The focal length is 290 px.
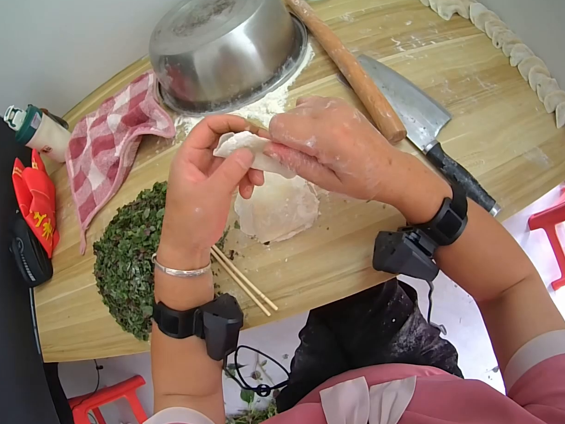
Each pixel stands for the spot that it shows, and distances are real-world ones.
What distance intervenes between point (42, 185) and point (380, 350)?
66.8 centimetres

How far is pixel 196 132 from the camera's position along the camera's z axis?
9.00 inches

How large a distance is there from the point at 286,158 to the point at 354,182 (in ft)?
0.183

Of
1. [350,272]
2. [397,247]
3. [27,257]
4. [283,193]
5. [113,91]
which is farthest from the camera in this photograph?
[113,91]

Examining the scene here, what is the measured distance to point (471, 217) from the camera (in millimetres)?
226

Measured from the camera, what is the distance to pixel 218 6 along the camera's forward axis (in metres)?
0.359

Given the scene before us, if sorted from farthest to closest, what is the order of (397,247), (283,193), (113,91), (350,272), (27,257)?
(113,91) > (27,257) > (283,193) > (350,272) > (397,247)

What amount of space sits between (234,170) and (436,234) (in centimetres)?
18.4

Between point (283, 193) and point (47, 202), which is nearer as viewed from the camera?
point (283, 193)

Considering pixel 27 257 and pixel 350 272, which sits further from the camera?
pixel 27 257

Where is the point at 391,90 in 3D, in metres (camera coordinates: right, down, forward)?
(0.158, -0.172, 0.360)

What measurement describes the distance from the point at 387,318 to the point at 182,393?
31.9 centimetres

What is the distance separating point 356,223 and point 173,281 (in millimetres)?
212

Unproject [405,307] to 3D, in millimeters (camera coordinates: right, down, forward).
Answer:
(205, 157, 420)

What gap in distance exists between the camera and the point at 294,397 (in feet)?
1.392

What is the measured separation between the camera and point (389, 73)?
0.370m

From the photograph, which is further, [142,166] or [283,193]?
[142,166]

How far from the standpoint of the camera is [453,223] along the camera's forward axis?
0.223 meters

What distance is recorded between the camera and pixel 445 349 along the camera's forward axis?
15.57 inches

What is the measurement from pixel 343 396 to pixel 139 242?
311mm

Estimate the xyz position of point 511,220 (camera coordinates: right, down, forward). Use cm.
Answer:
(92.4, 3.6, 86.6)

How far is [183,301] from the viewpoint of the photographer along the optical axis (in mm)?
257

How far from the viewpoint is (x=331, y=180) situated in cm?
21.9
